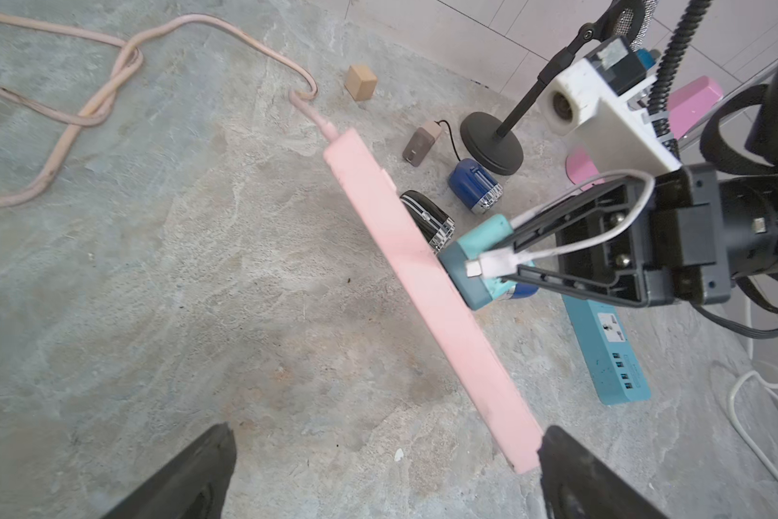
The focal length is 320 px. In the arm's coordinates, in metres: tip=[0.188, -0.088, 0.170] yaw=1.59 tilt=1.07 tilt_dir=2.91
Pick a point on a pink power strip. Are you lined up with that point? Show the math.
Pink power strip: pixel (412, 271)
Where the gripper would land, going straight down: (291, 453)
Error right in the image ≈ 0.042 m
Error up in the image ≈ 0.088 m
Image right, in the arm's axes = (cos(yaw), sin(yaw)) = (cos(1.59), sin(1.59)) = (-0.019, 1.000)
Image up, in the arm's axes = (-sin(yaw), cos(yaw)) = (-1.000, -0.019)
Move = error right × image right + error up × image up = 0.042 × (-0.019, 1.000) + 0.088 × (-1.000, -0.019) = (-0.089, 0.040) m
Target = tip + move = (0.188, -0.088) + (-0.089, 0.040) = (0.099, -0.048) m
Length of the move = √((-0.089)² + 0.040²) = 0.098 m
Lined up (within 0.02 m)? 0.098 ≥ 0.02, so no
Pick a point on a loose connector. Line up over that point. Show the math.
Loose connector: pixel (491, 266)
Where the gripper would land, going straight down: (291, 453)
Error right in the image ≈ 0.077 m
Error up in the image ≈ 0.084 m
Image right, in the arm's axes = (cos(yaw), sin(yaw)) = (cos(1.59), sin(1.59)) = (-0.019, 1.000)
Image up, in the arm's axes = (-sin(yaw), cos(yaw)) = (-1.000, -0.019)
Move = error right × image right + error up × image up = 0.077 × (-0.019, 1.000) + 0.084 × (-1.000, -0.019) = (-0.085, 0.075) m
Target = tip + move = (0.188, -0.088) + (-0.085, 0.075) = (0.103, -0.013) m
Length of the move = √((-0.085)² + 0.075²) = 0.113 m
Lined up to begin with (within 0.02 m)? 0.113 ≥ 0.02, so no
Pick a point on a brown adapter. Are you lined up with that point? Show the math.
Brown adapter: pixel (419, 140)
Where the gripper would land, going straight down: (291, 453)
Error right in the image ≈ 0.103 m
Error up in the image ≈ 0.309 m
Image right, in the arm's axes = (cos(yaw), sin(yaw)) = (cos(1.59), sin(1.59)) = (-0.019, 1.000)
Image up, in the arm's axes = (-sin(yaw), cos(yaw)) = (-1.000, -0.019)
Move = error right × image right + error up × image up = 0.103 × (-0.019, 1.000) + 0.309 × (-1.000, -0.019) = (-0.311, 0.097) m
Target = tip + move = (0.188, -0.088) + (-0.311, 0.097) = (-0.123, 0.009) m
Length of the move = √((-0.311)² + 0.097²) = 0.326 m
Lined up (within 0.02 m)? 0.326 ≥ 0.02, so no
